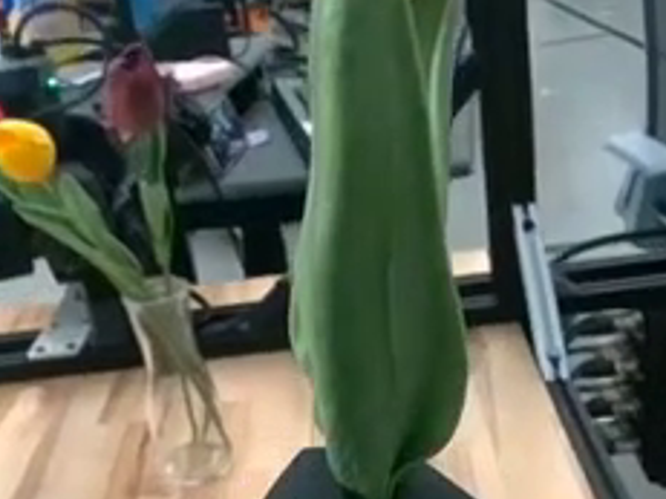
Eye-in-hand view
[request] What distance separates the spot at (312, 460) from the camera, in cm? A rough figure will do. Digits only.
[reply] 10
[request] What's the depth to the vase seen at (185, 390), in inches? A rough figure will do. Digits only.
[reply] 27
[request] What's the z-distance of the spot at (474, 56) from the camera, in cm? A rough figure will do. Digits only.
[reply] 76
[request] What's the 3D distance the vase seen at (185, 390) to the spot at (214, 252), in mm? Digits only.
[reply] 565
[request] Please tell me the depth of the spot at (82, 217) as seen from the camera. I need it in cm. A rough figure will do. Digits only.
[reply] 60
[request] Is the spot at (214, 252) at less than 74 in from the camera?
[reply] Yep.
